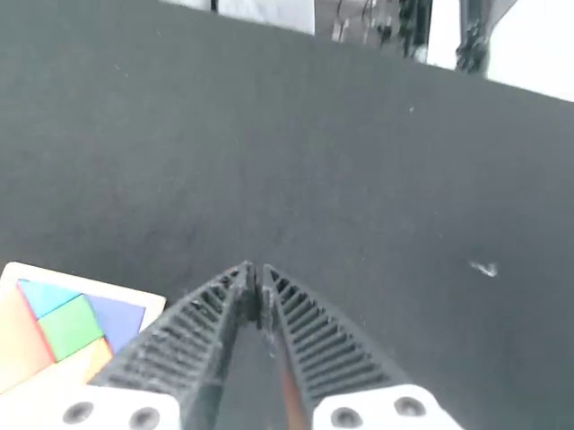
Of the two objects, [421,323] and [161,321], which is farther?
[421,323]

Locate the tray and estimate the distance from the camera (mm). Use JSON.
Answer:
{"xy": [90, 283], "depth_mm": 305}

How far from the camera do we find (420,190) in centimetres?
33.7

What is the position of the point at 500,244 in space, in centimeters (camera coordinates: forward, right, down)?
(33.2, 17.8, 2.9)

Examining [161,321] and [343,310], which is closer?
[161,321]

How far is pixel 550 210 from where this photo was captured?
34.1 centimetres

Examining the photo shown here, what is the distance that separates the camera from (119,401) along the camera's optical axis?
74 mm

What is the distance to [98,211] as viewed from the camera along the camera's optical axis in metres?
0.319

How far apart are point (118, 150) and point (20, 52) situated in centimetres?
12.8

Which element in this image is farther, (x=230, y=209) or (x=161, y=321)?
(x=230, y=209)

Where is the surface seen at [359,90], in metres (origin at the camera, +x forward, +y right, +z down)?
(0.355, 0.067, -0.103)

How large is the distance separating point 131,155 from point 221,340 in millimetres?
269

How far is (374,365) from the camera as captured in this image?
86 mm

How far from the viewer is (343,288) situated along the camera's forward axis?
1.035 feet

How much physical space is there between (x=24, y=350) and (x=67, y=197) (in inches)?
4.54

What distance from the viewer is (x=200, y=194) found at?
12.80 inches

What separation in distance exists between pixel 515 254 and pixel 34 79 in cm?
42.2

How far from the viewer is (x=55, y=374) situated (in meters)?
0.290
